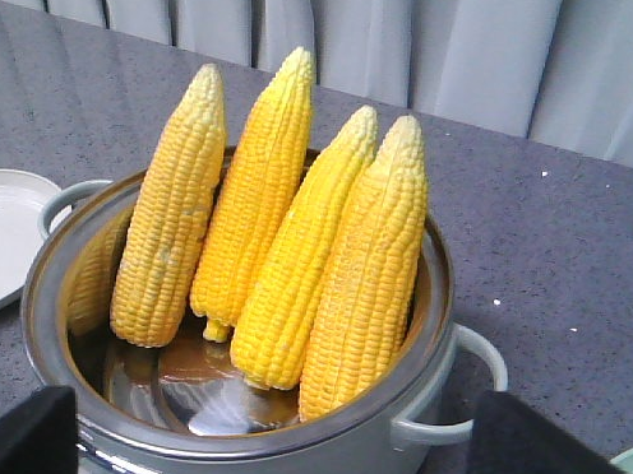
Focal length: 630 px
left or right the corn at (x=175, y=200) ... left
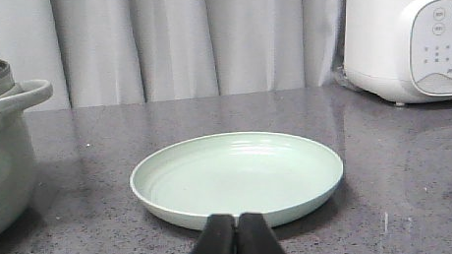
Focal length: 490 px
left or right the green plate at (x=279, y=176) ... right
